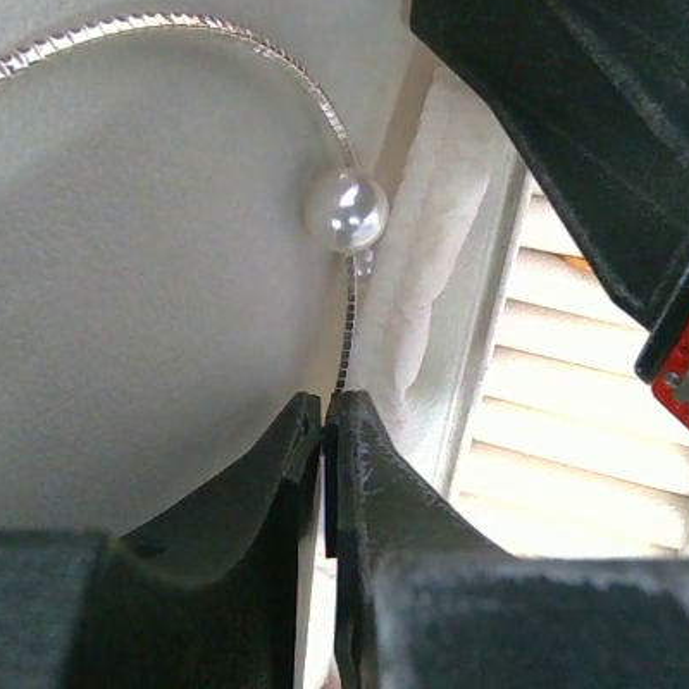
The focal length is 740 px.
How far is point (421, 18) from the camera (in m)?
0.13
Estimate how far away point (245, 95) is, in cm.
10.9
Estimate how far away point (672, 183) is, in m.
0.10
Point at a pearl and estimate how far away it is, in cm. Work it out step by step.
Pixel: (345, 207)
Edge pixels: (318, 238), (374, 182)
Size in pixels = √((374 − 318)² + (238 − 182)²) = 79 px
Real size ≈ 1.3 cm
Distance from the camera = focal length × real size / size in pixels = 740 × 1.3 / 79 = 12.2 cm
